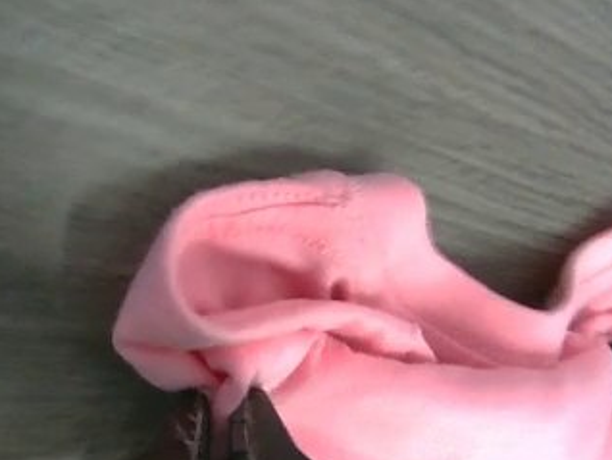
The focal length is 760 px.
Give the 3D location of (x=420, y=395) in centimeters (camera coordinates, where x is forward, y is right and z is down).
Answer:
(16.1, 2.4, 3.5)

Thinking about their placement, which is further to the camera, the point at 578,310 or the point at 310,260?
the point at 578,310

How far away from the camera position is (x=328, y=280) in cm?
15.1

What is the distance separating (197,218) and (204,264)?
0.40 inches

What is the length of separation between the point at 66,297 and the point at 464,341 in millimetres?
98

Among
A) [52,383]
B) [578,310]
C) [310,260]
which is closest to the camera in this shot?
[52,383]

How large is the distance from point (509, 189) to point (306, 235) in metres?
0.070

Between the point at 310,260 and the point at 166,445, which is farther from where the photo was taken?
the point at 310,260

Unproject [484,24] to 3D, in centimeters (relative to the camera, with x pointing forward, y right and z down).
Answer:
(16.7, 3.7, -4.3)

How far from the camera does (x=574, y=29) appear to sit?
18.9cm

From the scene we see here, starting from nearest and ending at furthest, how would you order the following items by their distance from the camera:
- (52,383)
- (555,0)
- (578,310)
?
(52,383) → (555,0) → (578,310)

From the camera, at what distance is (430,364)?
0.551ft

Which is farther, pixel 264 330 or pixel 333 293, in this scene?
pixel 333 293

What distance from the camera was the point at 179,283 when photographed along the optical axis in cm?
13.2

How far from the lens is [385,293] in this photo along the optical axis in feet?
0.538

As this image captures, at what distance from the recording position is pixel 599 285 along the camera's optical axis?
0.737 ft

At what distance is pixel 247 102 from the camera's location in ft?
0.440

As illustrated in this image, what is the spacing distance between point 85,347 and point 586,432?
0.135 meters

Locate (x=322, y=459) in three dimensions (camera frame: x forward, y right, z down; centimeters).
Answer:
(15.1, 0.3, 4.7)

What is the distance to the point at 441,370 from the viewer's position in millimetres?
168

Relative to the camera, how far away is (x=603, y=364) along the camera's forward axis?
207mm

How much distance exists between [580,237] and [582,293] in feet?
0.055

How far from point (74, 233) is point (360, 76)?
6.3cm
